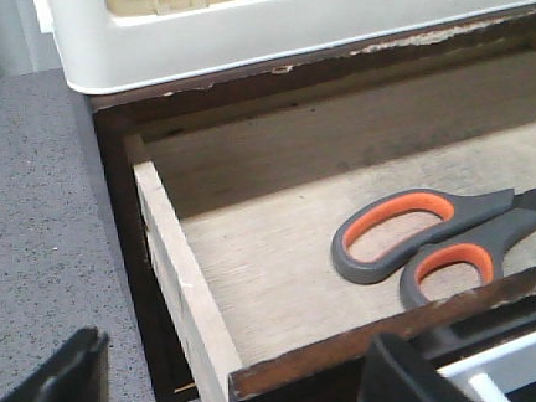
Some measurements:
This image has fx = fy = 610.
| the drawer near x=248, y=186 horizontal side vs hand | right |
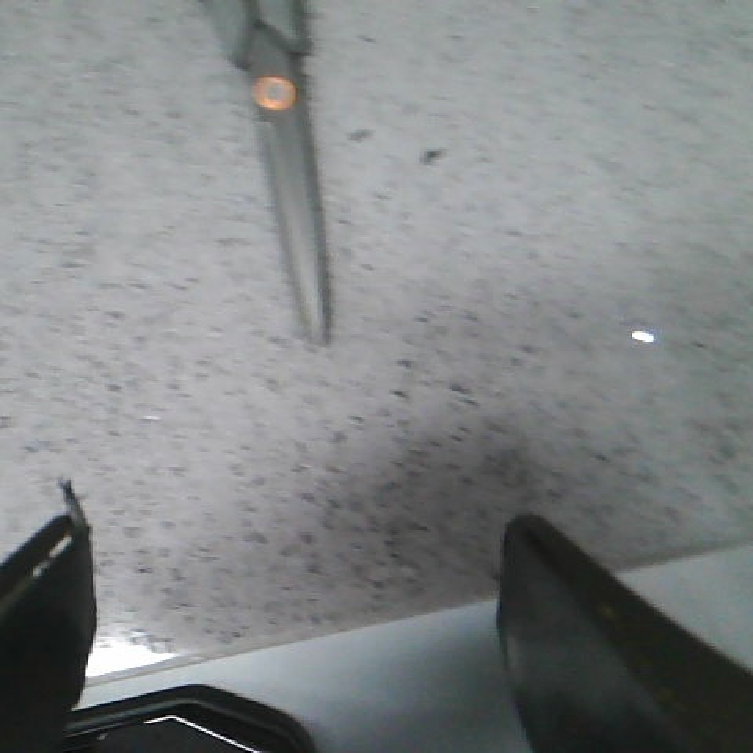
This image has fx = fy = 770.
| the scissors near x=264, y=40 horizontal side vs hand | left |
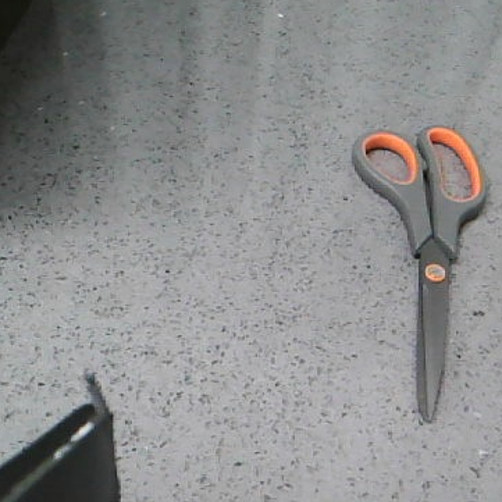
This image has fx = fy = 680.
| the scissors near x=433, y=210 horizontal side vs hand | right |
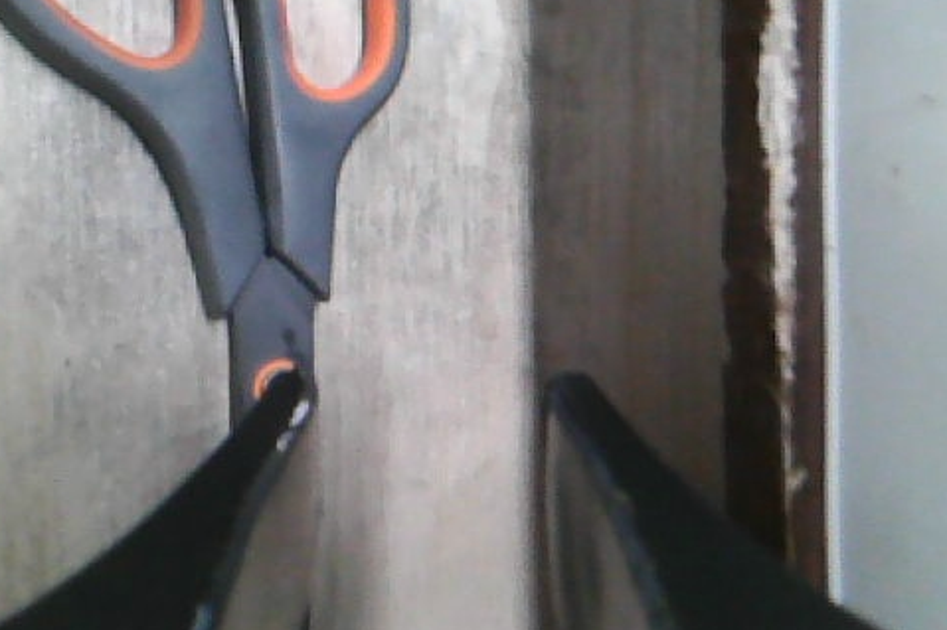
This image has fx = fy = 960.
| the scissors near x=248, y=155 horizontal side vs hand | left |
